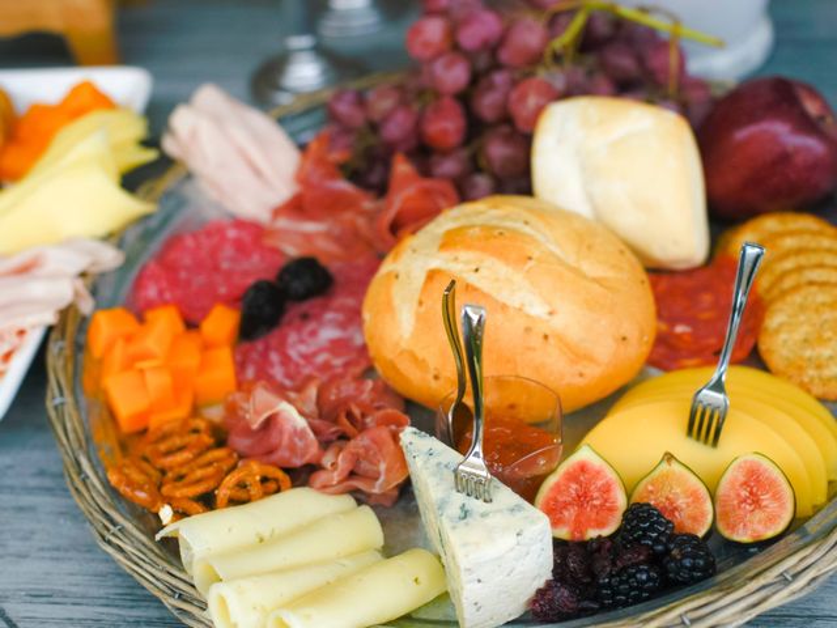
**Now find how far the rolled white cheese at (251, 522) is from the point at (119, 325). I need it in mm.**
roughly 169mm

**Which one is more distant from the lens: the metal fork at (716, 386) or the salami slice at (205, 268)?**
the salami slice

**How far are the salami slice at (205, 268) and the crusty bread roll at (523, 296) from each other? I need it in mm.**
roughly 214mm

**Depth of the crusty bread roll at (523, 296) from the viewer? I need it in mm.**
roughly 625mm

